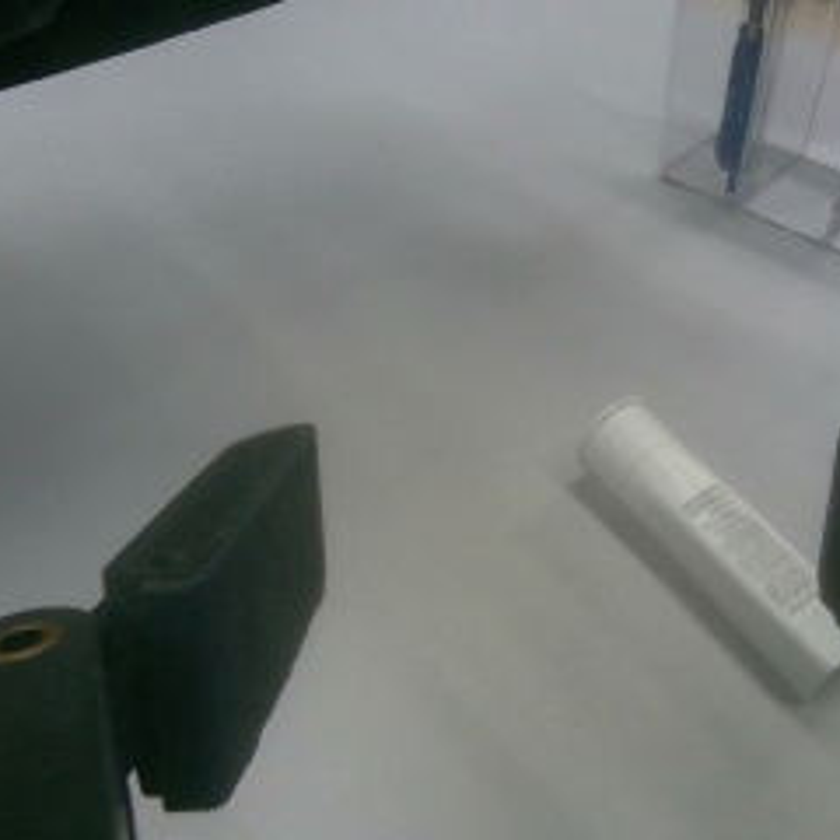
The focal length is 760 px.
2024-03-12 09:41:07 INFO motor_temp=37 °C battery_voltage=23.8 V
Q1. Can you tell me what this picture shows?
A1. A white tube with small print lies on a pale grey surface between dark gripper fingers, with a clear container holding a slim blue object in the top right corner.

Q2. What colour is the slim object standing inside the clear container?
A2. Dark blue

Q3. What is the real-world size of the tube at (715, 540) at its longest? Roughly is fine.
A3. 87mm

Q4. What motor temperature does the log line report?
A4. 37 °C

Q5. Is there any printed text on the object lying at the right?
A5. Yes, there is a block of small printed text on its side.

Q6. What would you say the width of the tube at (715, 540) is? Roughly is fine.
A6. 23mm

